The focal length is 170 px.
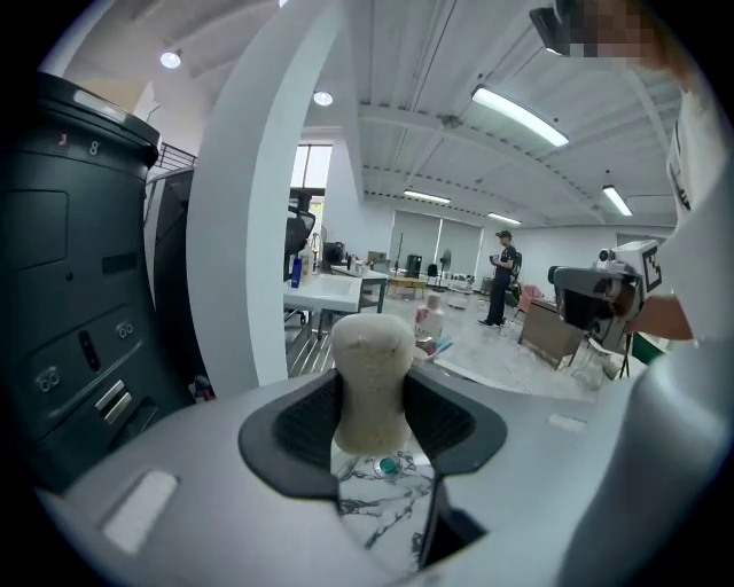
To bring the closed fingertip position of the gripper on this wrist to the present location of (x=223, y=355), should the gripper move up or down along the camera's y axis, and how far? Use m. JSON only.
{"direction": "down", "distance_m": 0.143}

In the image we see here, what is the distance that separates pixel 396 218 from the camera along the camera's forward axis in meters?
4.96

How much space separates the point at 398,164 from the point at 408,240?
248.7cm

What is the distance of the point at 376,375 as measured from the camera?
0.287 ft

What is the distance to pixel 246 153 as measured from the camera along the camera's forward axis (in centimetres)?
29.6

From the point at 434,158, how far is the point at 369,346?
11.714 ft

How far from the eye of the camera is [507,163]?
2.00 meters

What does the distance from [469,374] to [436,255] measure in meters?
5.42

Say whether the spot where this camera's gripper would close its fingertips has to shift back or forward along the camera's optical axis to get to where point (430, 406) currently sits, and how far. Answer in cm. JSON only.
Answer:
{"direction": "back", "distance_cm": 4.0}

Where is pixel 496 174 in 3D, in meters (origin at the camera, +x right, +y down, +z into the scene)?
(2.351, -2.193, 2.452)

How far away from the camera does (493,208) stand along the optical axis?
3995 millimetres

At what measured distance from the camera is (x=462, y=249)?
5.22 meters

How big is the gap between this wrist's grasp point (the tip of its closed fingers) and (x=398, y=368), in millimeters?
24

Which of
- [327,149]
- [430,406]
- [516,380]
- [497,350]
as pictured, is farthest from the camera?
[327,149]

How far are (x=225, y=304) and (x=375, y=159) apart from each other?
3.58 meters

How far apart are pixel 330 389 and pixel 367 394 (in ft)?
0.07

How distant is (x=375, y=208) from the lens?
475.9 centimetres

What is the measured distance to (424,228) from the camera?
505.8 centimetres

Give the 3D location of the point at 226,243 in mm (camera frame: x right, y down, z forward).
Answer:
(-350, -118, 345)

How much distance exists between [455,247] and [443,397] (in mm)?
6018

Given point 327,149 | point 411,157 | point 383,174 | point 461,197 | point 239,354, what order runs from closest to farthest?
point 239,354
point 411,157
point 383,174
point 461,197
point 327,149

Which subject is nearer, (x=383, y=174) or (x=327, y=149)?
(x=383, y=174)

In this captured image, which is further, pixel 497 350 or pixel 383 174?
pixel 383 174

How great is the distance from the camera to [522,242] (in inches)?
169.10

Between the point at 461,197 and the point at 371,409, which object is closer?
the point at 371,409

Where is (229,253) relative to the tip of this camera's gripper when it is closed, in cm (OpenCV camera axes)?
(-34.9, -14.6, 24.1)

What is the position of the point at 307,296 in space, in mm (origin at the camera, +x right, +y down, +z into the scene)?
(-306, 22, 828)
